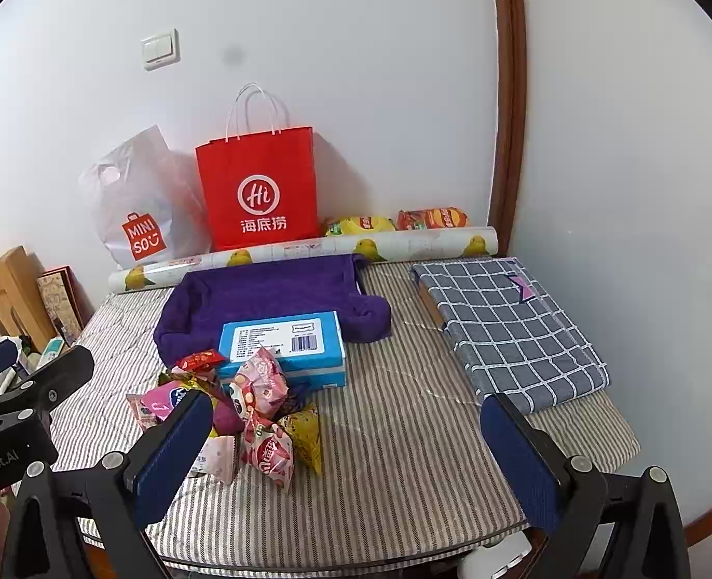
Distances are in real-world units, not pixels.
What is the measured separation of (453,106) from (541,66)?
245mm

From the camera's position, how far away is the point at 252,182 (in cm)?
57.3

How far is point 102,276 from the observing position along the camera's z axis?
2.380ft

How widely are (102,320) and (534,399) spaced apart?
76.3cm

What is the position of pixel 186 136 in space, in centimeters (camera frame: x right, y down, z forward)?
(-37.8, -34.8, 58.7)

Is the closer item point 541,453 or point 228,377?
point 541,453

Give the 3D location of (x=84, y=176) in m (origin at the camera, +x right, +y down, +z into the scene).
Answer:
(-0.570, -0.247, 0.462)

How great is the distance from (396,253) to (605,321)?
44.2cm

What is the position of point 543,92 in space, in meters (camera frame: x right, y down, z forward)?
(0.415, -0.436, 0.516)

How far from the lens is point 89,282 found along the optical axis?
0.725 metres

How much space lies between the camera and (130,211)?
51.8 centimetres

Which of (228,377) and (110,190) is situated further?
(110,190)

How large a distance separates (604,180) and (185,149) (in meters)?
0.857

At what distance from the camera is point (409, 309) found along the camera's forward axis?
1.732 feet

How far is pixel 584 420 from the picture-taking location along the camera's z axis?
1.036ft

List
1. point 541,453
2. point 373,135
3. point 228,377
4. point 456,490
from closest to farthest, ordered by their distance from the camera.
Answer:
point 541,453, point 456,490, point 228,377, point 373,135

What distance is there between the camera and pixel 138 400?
0.311 metres

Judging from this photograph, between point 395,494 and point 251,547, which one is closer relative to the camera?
point 251,547

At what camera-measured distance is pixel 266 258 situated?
600 mm

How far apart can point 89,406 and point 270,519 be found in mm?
332

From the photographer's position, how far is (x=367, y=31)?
0.523 metres

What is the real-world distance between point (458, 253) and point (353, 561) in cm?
59.0

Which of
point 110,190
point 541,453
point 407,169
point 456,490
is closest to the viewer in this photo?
point 541,453
